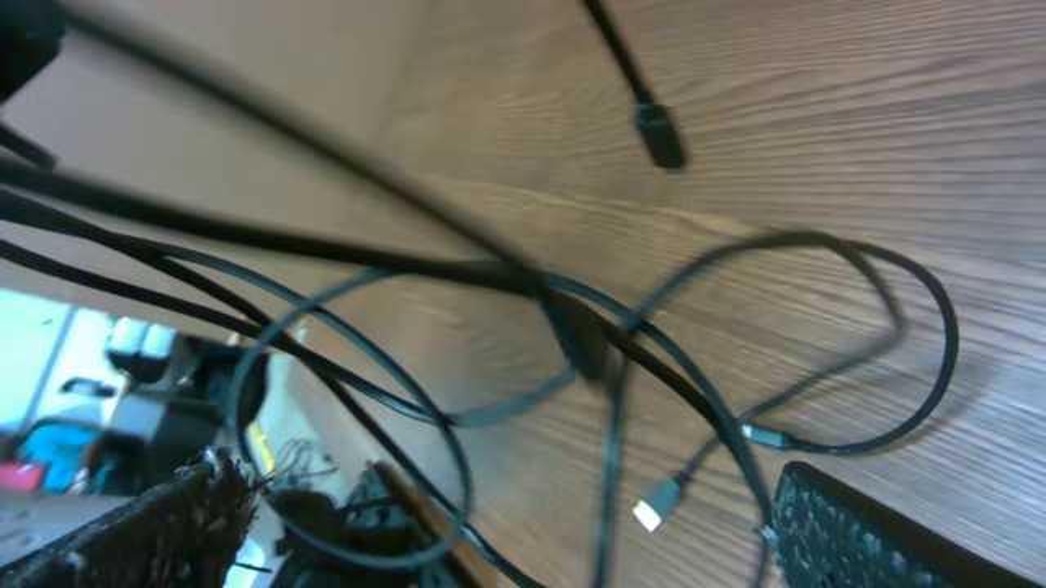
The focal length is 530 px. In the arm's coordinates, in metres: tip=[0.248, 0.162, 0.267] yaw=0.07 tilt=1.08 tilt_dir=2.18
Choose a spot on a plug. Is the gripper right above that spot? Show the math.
Plug: at (651, 508)
Spot straight below the gripper: (889, 518)
Gap right in the picture ≈ -0.145 m
Gap up in the picture ≈ 0.009 m
Picture right, in the arm's axes = (cos(yaw), sin(yaw)) = (cos(0.07), sin(0.07)) = (0.998, 0.070)
Picture up, in the arm's axes = (-sin(yaw), cos(yaw)) = (-0.070, 0.998)
Move = gap right · picture right + gap up · picture up = -0.145 · (0.998, 0.070) + 0.009 · (-0.070, 0.998) = (-0.145, -0.001) m
Target = tip + move = (0.248, 0.162) + (-0.145, -0.001) = (0.103, 0.161) m
Distance to move = √((-0.145)² + (-0.001)²) = 0.145 m
Lined up (within 0.02 m)? 0.145 ≥ 0.02, so no
